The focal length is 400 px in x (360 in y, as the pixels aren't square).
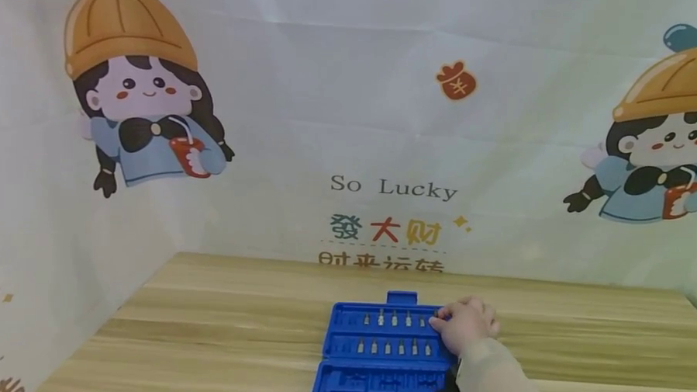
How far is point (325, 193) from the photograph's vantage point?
0.705 m

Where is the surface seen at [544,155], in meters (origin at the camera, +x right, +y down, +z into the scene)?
(0.311, -0.069, 0.596)

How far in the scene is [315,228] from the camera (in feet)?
2.517

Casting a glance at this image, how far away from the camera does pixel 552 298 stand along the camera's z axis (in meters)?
0.713

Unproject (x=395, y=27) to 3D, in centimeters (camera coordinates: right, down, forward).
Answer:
(6.2, -25.2, 51.7)

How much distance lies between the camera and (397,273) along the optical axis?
80.1 centimetres

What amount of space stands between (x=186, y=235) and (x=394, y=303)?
0.418 meters

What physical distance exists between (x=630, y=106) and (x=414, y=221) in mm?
401

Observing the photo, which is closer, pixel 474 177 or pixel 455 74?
pixel 455 74

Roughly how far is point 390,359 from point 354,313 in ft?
0.376

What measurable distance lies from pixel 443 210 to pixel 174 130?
483 millimetres

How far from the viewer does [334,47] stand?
545 mm

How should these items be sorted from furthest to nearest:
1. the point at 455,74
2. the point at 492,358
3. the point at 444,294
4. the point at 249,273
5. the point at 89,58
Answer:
1. the point at 249,273
2. the point at 444,294
3. the point at 89,58
4. the point at 455,74
5. the point at 492,358

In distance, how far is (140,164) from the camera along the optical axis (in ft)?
2.347

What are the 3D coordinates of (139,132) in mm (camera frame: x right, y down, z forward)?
(-335, -117, 702)

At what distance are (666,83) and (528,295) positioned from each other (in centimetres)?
46.0

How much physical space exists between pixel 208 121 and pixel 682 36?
71.8cm

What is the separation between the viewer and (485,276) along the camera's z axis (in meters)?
0.774

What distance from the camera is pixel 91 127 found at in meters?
0.611

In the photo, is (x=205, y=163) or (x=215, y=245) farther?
(x=215, y=245)

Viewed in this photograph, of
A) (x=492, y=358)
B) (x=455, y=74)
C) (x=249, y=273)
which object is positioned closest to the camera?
(x=492, y=358)

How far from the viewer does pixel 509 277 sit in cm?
76.6

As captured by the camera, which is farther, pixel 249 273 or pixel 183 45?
pixel 249 273
